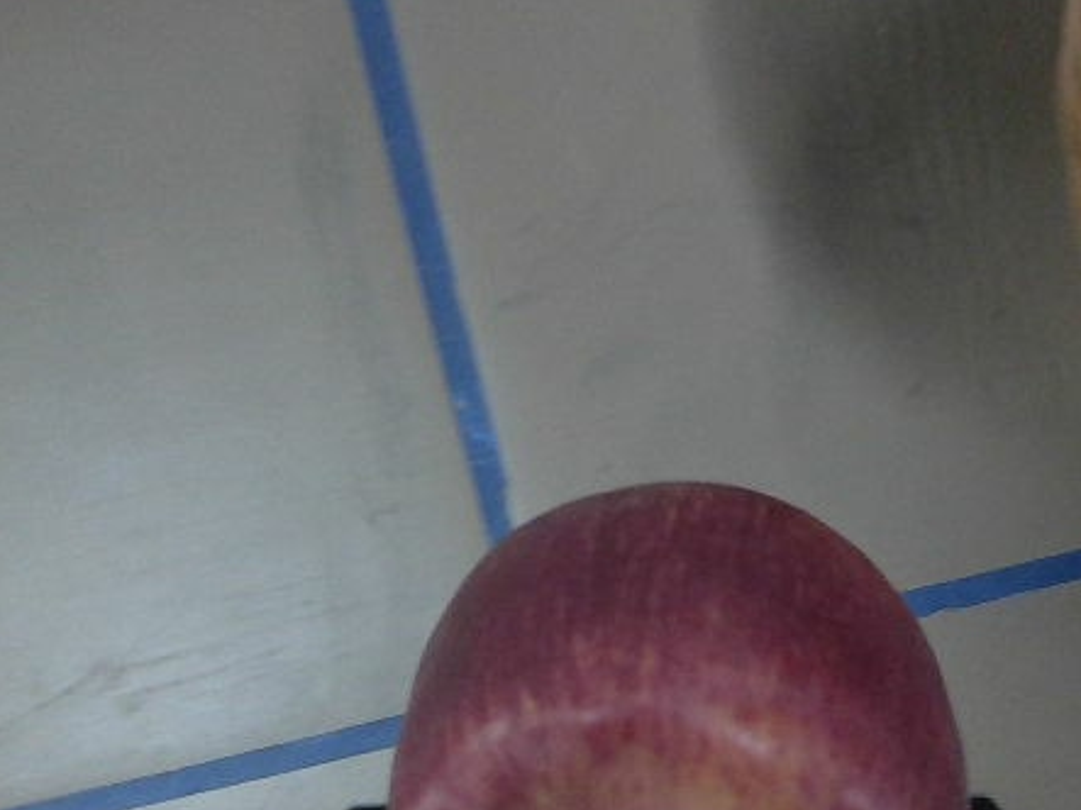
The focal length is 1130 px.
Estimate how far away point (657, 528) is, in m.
0.143
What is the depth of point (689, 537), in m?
0.140
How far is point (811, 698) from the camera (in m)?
0.124
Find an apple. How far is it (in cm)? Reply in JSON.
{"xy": [682, 808], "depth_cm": 12.1}
